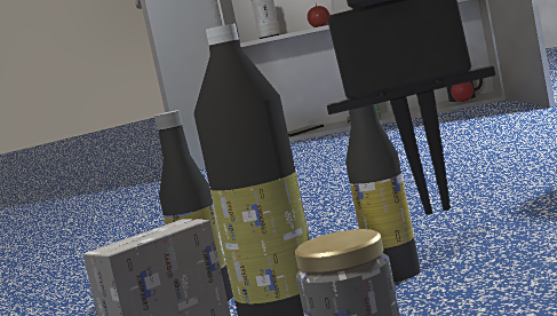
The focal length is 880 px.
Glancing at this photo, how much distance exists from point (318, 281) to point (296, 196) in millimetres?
253

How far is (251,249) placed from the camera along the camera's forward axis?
86.0cm

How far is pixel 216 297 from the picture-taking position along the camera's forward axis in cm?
69.4

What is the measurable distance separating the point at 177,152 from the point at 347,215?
436 mm

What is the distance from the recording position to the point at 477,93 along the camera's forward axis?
9.007ft

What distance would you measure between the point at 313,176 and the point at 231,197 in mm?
1009

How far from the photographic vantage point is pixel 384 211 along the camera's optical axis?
969 millimetres

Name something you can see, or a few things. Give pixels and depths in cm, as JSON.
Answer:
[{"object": "bottle", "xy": [380, 190], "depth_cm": 96.6}]

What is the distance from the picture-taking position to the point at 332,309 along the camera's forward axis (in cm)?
62.8

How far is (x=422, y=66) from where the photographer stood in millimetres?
515

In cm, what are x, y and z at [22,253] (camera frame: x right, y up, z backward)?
(-47.8, -17.8, -167.9)

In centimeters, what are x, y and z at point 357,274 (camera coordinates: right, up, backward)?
(5.6, -8.2, -62.4)

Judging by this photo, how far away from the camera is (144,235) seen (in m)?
0.683

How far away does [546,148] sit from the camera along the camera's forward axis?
5.291 feet
